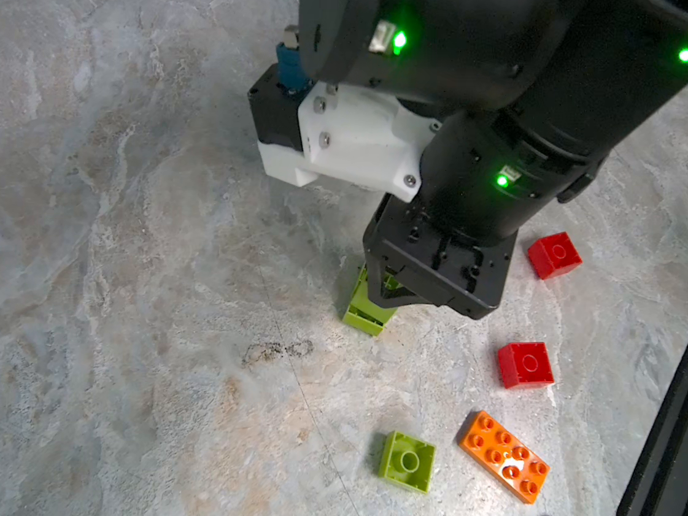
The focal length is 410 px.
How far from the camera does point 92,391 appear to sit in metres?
0.279

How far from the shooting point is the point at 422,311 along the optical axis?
35.5cm

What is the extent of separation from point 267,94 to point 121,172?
206 mm

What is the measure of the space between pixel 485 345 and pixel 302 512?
0.195m

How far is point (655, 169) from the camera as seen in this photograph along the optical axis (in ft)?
1.609

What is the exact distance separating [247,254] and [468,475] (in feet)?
0.787

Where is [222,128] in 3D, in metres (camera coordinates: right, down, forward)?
(-0.116, -0.113, 0.403)

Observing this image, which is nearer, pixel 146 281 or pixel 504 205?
pixel 504 205

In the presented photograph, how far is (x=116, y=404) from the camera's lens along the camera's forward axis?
0.911 ft

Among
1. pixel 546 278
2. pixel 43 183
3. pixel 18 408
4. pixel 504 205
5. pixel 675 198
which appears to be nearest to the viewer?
pixel 504 205

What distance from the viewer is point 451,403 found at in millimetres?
323

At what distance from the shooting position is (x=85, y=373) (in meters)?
0.283

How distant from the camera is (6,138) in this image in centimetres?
35.6

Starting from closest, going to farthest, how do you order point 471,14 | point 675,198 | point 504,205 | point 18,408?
1. point 471,14
2. point 504,205
3. point 18,408
4. point 675,198

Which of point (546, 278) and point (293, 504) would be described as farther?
point (546, 278)

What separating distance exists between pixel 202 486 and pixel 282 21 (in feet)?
1.458

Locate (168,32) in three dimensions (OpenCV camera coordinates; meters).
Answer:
(-0.181, -0.214, 0.445)

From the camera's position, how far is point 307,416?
298 millimetres

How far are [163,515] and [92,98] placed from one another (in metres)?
0.345

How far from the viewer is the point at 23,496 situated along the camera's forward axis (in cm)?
24.3

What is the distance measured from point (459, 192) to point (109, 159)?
0.313 meters

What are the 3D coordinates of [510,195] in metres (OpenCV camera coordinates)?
(0.071, -0.024, 0.184)

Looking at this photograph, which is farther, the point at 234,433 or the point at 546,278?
the point at 546,278
